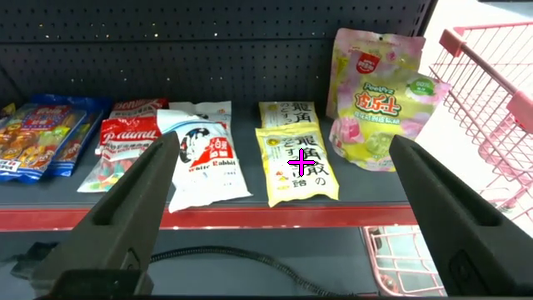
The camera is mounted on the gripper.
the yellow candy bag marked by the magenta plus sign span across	12 cm.
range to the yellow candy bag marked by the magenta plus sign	48 cm.
